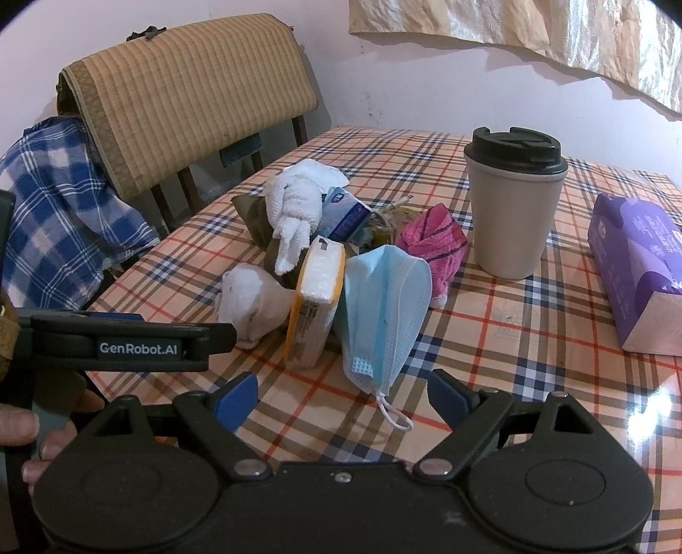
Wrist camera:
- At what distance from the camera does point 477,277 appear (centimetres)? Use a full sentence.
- Along the camera's viewing axis, point 477,277 is 26.8 cm out.
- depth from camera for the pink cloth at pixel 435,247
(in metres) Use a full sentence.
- Measured from the camera, the pink cloth at pixel 435,247 is 0.212 m away.
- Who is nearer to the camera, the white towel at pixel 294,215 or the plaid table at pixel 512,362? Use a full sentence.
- The white towel at pixel 294,215 and the plaid table at pixel 512,362 differ in depth, and the closer of them is the plaid table.
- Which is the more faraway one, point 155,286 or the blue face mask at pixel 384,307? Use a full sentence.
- Between point 155,286 and the blue face mask at pixel 384,307, the more distant from the lens is point 155,286.
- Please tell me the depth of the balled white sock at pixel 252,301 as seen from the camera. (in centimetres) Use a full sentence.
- Seen from the camera, the balled white sock at pixel 252,301 lies at a depth of 22.0 cm.
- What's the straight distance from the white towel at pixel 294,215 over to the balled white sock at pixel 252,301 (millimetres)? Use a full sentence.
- The real-world distance between the white towel at pixel 294,215 and the balled white sock at pixel 252,301 is approximately 80 mm.
